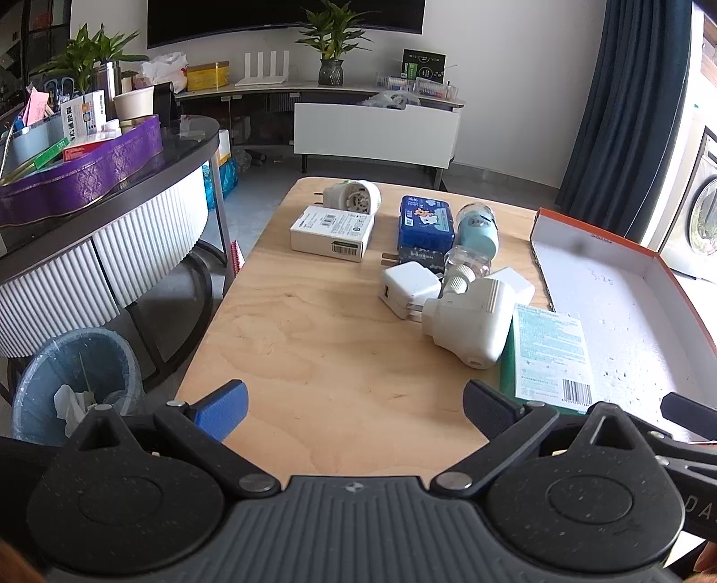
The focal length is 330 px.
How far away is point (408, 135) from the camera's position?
1.086 meters

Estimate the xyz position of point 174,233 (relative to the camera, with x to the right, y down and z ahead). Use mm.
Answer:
(-316, -128, 511)

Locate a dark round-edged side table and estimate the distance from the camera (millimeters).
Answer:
[135, 179], 343 millimeters

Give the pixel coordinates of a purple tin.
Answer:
(81, 175)

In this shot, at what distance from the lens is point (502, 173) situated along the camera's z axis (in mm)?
1565

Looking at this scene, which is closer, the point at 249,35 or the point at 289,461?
the point at 289,461

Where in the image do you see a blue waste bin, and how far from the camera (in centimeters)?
(75, 381), 37.8 centimeters

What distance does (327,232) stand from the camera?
1.054ft

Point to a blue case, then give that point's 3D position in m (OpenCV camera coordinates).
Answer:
(426, 221), at (0.073, -0.091, 0.343)

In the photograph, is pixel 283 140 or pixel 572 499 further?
pixel 283 140

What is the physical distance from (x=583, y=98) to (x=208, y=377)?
1915 millimetres

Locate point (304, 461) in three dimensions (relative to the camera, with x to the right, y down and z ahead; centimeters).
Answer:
(-3.2, 9.1, 18.3)

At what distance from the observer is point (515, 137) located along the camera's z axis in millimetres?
1414

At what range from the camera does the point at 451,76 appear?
1247mm

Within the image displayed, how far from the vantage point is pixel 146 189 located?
35.5 centimetres

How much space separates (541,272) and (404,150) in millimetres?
945

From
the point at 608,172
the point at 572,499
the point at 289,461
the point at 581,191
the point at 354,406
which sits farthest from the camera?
the point at 581,191

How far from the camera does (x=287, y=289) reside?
29.3 cm

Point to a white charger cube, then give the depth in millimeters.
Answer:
[410,288], 263 millimeters

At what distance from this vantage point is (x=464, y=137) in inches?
57.79

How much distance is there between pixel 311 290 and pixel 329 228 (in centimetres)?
7.2

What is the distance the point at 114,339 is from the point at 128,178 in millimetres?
217

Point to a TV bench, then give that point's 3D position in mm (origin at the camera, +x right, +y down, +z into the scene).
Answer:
[377,130], at (69, -631, 1082)
